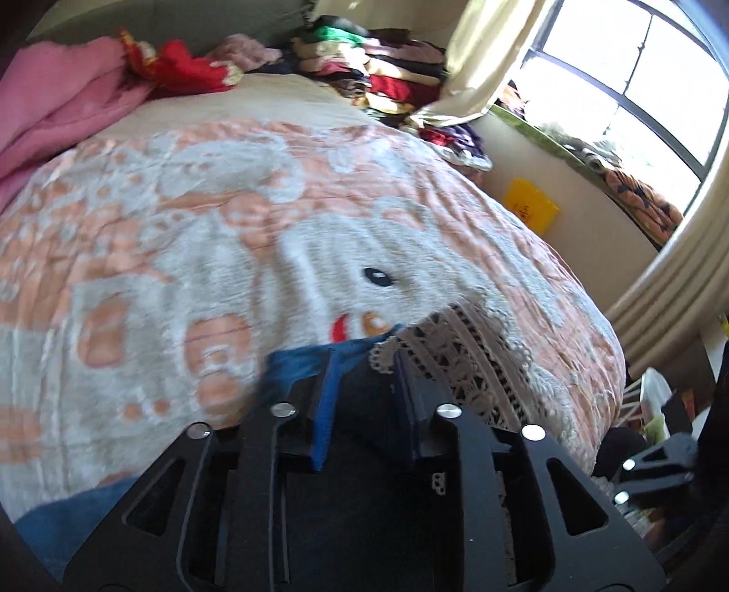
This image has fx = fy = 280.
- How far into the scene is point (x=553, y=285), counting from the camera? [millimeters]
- Approximately 355 mm
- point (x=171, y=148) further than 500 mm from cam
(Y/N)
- N
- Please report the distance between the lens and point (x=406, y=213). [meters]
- Approximately 0.353 m
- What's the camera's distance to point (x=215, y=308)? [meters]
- Approximately 0.174 m
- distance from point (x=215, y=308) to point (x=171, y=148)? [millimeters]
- Approximately 307 mm
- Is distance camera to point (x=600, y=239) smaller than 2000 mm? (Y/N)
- Y
